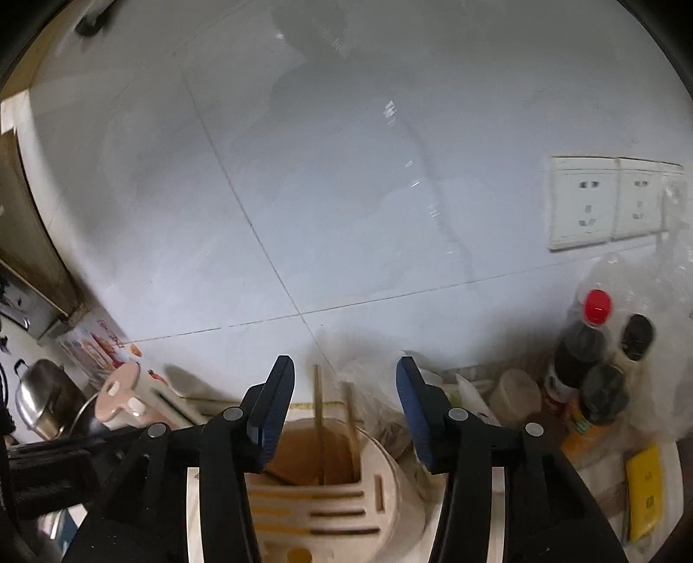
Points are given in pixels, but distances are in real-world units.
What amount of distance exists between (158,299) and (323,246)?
10.14 inches

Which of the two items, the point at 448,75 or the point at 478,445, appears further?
the point at 448,75

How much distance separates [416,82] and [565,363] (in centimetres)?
30.7

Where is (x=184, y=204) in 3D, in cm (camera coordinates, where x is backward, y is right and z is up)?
(-21.9, -15.8, 8.9)

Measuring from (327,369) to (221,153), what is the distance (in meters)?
0.285

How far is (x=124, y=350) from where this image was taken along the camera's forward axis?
435mm

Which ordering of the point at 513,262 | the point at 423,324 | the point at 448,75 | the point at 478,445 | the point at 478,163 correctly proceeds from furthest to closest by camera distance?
the point at 423,324, the point at 513,262, the point at 478,163, the point at 448,75, the point at 478,445

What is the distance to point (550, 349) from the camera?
0.282 meters

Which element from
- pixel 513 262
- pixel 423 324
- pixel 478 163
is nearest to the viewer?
pixel 478 163

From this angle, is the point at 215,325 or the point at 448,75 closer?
the point at 448,75

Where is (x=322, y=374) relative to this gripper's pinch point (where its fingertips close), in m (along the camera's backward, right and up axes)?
(-0.224, -0.031, -0.074)

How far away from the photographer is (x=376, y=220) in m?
0.216

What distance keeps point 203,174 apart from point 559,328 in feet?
1.437

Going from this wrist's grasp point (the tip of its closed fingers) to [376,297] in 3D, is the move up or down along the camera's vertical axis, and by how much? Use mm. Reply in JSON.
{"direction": "up", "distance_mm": 33}

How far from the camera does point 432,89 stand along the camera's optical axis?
5.64 inches

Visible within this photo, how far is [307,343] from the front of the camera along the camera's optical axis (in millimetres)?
319

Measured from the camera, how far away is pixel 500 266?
0.739ft

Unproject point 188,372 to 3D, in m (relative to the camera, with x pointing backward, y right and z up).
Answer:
(-0.424, -0.294, -0.147)

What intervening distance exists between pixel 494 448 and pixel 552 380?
0.279m

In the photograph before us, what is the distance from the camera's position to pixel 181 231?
0.784 ft

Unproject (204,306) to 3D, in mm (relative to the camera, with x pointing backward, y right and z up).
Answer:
(-303, -177, -15)

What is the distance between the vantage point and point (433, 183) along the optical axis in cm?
19.0

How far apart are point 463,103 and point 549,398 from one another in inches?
13.31

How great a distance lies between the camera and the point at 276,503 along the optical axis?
0.491 feet

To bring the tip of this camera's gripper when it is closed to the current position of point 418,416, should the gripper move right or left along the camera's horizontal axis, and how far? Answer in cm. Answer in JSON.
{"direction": "right", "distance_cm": 2.4}

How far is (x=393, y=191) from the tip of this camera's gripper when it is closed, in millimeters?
142

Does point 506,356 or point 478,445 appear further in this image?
point 506,356
